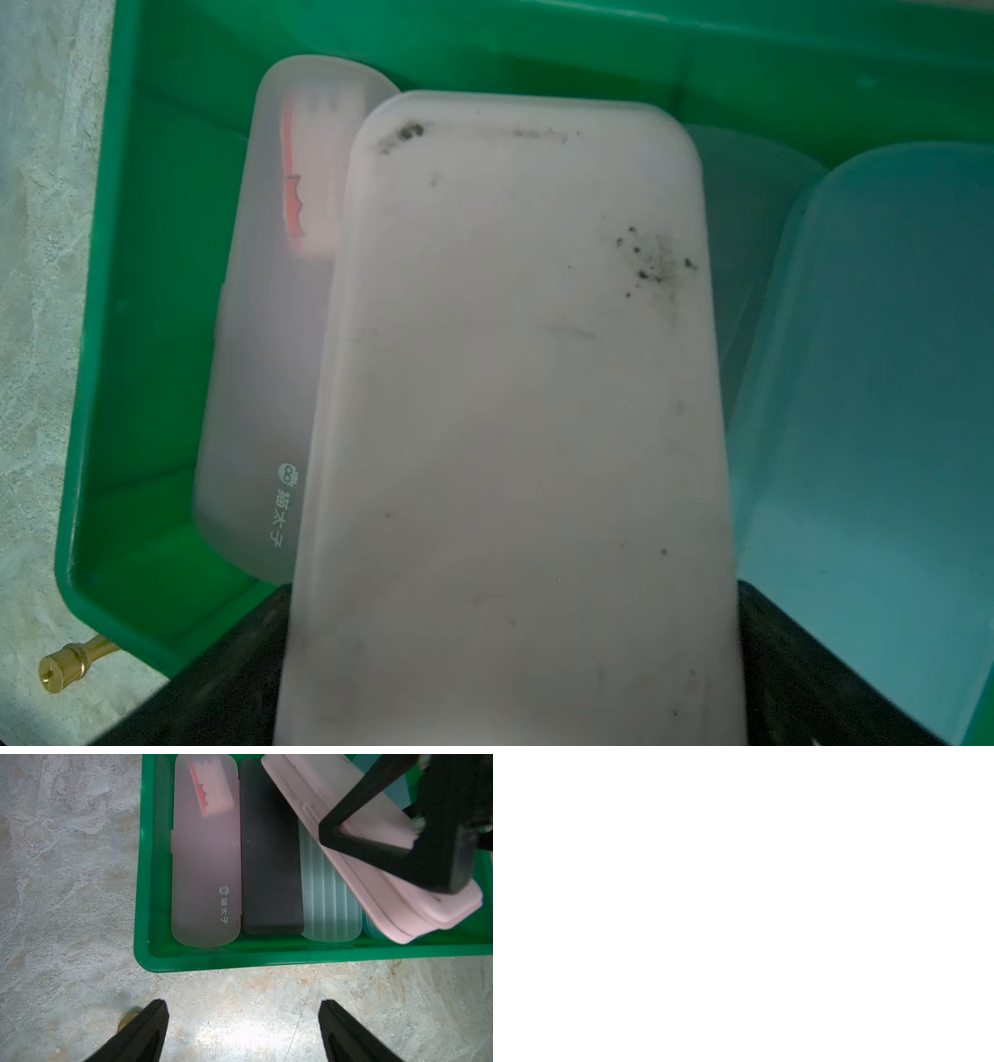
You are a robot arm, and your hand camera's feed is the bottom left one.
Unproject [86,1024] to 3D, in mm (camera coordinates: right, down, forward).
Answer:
(-162, 111, 177)

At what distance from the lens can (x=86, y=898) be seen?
0.191 metres

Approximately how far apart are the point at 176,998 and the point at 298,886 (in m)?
0.180

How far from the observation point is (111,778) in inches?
8.24

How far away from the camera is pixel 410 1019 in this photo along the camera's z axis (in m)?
0.226

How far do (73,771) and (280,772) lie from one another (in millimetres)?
243

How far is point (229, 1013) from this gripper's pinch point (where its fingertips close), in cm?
11.9

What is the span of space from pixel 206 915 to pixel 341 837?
0.442 ft

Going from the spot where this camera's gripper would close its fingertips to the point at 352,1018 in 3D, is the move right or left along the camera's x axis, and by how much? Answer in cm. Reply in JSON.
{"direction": "right", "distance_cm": 4.9}

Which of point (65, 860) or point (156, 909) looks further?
point (65, 860)

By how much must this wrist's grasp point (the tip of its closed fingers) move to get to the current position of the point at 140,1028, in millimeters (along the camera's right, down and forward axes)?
(-43, -4, -23)

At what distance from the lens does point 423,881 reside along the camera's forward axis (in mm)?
71

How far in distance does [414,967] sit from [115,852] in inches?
16.09

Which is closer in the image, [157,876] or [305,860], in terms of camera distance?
[157,876]

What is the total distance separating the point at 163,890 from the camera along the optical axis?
6.58 inches

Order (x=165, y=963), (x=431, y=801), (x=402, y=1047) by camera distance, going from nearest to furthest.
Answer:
1. (x=431, y=801)
2. (x=165, y=963)
3. (x=402, y=1047)

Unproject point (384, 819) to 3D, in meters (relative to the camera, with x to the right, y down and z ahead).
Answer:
(0.090, -0.054, 0.110)

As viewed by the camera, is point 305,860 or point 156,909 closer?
point 156,909

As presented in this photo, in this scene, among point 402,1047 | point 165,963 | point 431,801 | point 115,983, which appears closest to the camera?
point 431,801

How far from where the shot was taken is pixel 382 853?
0.086 m

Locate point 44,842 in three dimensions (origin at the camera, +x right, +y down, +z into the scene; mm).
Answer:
(-222, -69, 191)

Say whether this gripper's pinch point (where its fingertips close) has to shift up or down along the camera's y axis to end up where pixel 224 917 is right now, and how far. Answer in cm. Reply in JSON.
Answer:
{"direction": "up", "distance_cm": 4.1}

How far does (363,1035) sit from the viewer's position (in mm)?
67

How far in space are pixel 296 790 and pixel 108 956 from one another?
242mm

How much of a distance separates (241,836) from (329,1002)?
0.166 m

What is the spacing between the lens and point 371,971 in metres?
0.226

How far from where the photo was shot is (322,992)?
214mm
